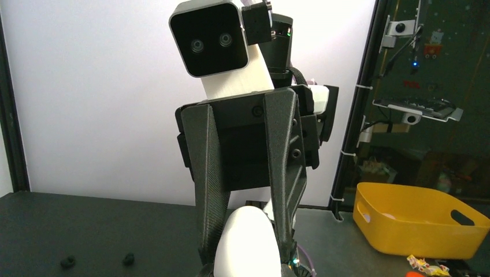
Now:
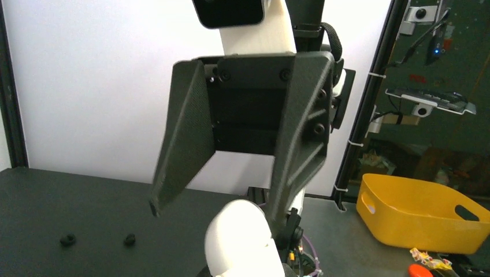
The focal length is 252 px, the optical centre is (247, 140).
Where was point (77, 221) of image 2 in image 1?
[77, 242]
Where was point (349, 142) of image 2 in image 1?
[342, 153]
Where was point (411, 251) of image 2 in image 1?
[408, 258]
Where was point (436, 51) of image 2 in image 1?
[414, 64]
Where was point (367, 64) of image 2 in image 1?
[354, 77]
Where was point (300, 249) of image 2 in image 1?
[297, 261]
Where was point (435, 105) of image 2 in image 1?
[421, 113]
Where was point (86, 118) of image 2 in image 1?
[85, 141]
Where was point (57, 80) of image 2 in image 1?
[56, 106]
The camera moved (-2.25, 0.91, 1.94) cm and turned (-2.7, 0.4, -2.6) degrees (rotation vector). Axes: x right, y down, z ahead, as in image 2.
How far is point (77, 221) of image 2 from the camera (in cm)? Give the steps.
In image 1: (77, 242)
Lens distortion: small
Corrected for the turn = (77, 242) rotated by (2.7, -0.4, 2.6) degrees = (73, 221)
Shift in x = 73 - 77 = -4 px, too small to triangulate
Estimated depth ≈ 57.8 cm
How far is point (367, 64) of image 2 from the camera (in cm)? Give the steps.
In image 1: (354, 77)
Lens distortion: small
Corrected for the turn = (354, 77) rotated by (2.7, -0.4, 2.6) degrees = (356, 69)
Shift in x = 356 - 367 = -11 px
Pixels from centre = 356 - 247 = 109 px
Depth = (focal length · move right - pixels from centre · move ahead) / shift = (252 · (-2.25) - 109 · 1.94) / (-11) = (-567 - 211.46) / (-11) = -778.46 / (-11) = 70.8 cm
